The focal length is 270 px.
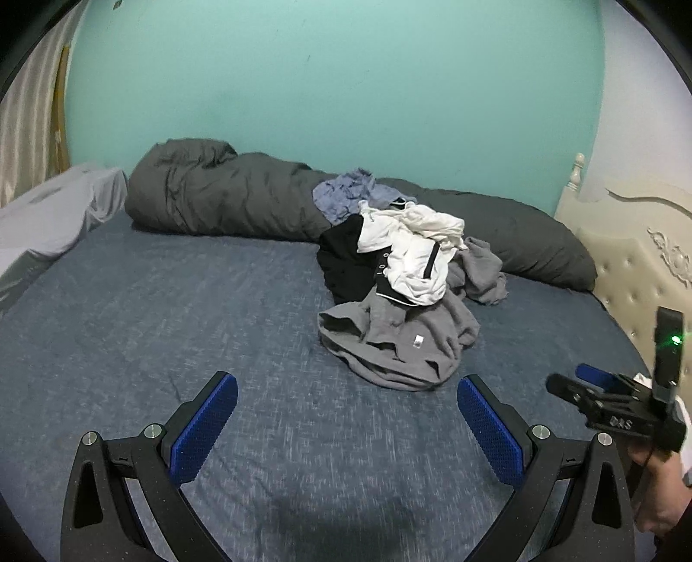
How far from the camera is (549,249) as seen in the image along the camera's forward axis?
0.77 metres

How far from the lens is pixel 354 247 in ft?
2.06

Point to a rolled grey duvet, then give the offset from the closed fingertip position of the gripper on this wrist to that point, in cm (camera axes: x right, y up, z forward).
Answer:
(225, 194), offset (-31.4, 27.9, 46.1)

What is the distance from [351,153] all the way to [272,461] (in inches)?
38.55

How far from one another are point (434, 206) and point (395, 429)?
661 mm

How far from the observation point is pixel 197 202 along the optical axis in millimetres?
576

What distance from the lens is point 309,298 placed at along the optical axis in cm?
54.0

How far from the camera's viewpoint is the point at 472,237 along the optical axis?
694 mm

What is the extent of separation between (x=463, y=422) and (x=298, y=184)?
690 mm

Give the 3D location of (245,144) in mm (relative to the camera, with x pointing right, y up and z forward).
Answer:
(-397, 558, 846)

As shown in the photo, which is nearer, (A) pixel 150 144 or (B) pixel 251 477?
(B) pixel 251 477

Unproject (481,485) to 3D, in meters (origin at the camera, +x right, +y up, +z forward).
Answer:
(0.190, -0.281, 0.271)

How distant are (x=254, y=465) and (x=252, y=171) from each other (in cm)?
69.5

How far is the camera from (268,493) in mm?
240

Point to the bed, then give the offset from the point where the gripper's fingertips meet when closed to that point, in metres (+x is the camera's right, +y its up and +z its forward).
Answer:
[130,302], offset (-0.455, 0.009, 0.282)

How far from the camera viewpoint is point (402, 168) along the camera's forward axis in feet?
3.14

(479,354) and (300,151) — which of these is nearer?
(479,354)

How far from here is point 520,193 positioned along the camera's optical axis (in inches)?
39.98
